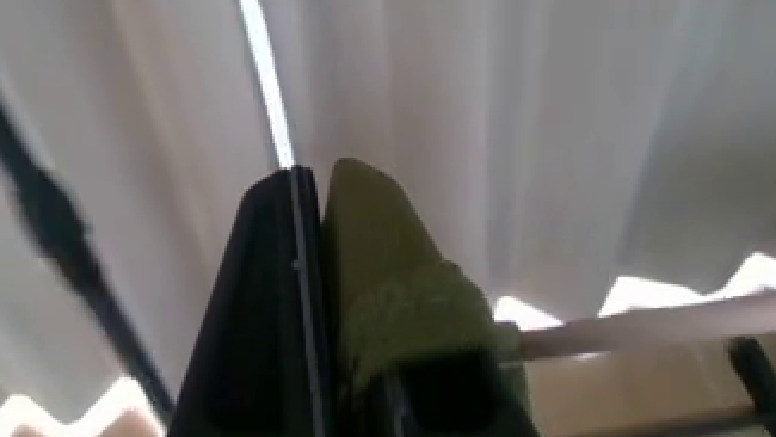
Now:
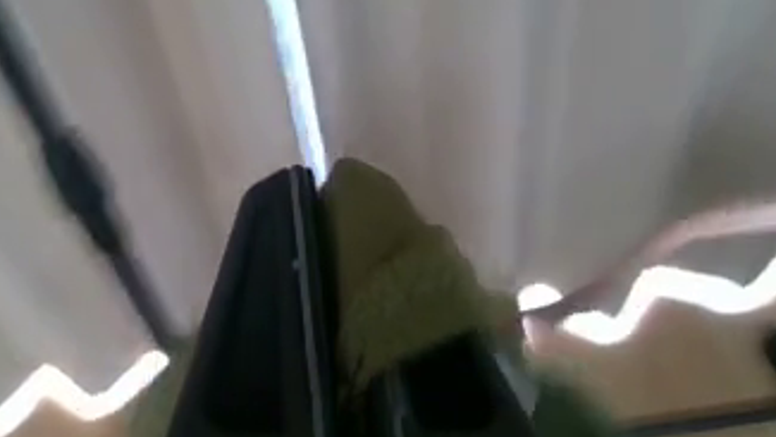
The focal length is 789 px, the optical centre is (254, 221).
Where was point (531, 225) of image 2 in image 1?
[504, 241]
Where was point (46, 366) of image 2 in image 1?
[17, 396]
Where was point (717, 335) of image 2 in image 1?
[686, 346]
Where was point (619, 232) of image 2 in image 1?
[590, 246]
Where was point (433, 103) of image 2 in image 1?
[405, 124]
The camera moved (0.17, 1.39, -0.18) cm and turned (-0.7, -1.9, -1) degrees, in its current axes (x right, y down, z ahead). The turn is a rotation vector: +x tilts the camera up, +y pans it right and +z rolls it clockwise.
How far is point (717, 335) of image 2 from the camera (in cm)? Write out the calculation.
Match in image 1: (686, 346)
Lens distortion: too large to triangulate
Depth ≈ 110.7 cm
